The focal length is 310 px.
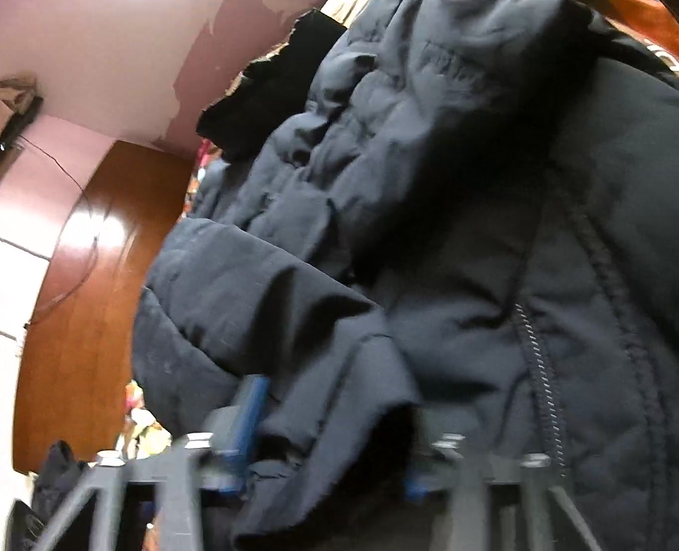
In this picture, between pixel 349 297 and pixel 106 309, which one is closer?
pixel 349 297

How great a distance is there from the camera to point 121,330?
31.32 inches

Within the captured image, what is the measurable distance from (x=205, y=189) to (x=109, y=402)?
77.8 cm

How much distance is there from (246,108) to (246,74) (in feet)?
0.141

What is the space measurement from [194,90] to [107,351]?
1.059 m

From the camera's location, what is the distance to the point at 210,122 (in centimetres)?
32.0

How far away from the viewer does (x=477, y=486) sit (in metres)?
0.049

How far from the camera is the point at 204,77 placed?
3.141 ft

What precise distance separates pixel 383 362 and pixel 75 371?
39.82 inches

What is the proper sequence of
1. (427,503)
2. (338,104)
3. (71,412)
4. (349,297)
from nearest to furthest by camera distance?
1. (427,503)
2. (349,297)
3. (338,104)
4. (71,412)

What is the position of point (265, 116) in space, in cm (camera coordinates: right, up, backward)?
(-8.0, 18.2, -30.6)

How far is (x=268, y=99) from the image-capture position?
29.3 centimetres

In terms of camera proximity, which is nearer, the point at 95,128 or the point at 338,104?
the point at 338,104

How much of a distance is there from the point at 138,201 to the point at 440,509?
1321 mm

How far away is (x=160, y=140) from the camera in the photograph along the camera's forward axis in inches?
46.51

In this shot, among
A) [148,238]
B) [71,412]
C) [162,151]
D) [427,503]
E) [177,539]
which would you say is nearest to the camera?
[177,539]

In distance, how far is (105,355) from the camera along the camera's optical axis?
729mm

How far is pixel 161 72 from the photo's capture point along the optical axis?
0.886 meters

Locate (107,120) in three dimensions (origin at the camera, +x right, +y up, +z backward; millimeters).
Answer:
(-1064, 775, -995)

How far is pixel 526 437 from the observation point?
0.269 ft

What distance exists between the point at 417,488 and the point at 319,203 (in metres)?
0.154

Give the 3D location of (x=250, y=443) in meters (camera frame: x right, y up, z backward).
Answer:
(-0.024, -0.046, -0.072)

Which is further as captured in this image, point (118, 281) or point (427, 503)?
point (118, 281)
